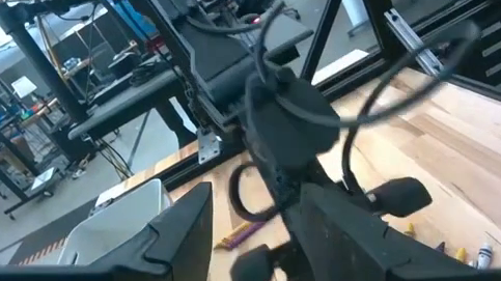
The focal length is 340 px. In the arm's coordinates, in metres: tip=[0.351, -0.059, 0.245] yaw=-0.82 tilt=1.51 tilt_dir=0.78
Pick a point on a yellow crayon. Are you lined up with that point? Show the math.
Yellow crayon: pixel (225, 241)
Where the gripper would land if lowered vertically: below the picture
Gap right in the picture: about -0.140 m
Gap up in the picture: about 0.292 m
Picture right, in the arm's axes = (cos(yaw), sin(yaw)) = (cos(-0.82), sin(-0.82)) = (0.682, -0.731)
Picture up, in the arm's axes = (-sin(yaw), cos(yaw)) = (0.731, 0.682)
Move = gap right * picture right + gap up * picture up = -0.140 * (0.682, -0.731) + 0.292 * (0.731, 0.682) = (0.118, 0.301) m
New position = tip + move = (0.351, -0.059) + (0.118, 0.301) = (0.469, 0.242) m
Length of the move = sqrt(0.118^2 + 0.301^2) = 0.323 m
Lined up (within 0.02 m)? 0.323 >= 0.02, so no
